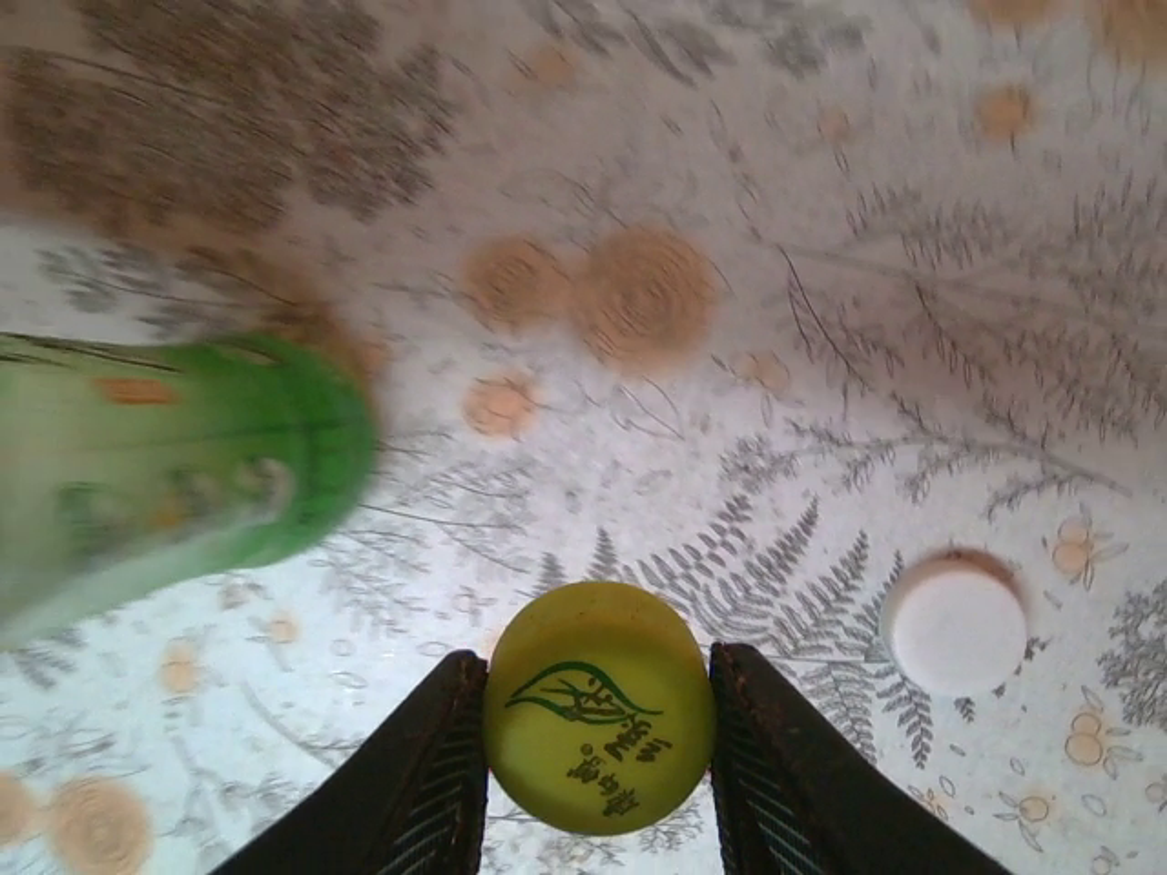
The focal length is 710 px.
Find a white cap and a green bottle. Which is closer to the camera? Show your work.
White cap: at (956, 627), depth ≈ 20.8 cm
Green bottle: at (166, 465), depth ≈ 13.5 cm
Comparison: 13.5 < 20.8
Closer: green bottle
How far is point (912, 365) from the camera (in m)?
0.215
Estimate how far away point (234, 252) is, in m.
0.233
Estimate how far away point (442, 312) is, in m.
0.227
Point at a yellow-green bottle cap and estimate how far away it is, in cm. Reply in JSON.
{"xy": [598, 708], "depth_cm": 8.6}
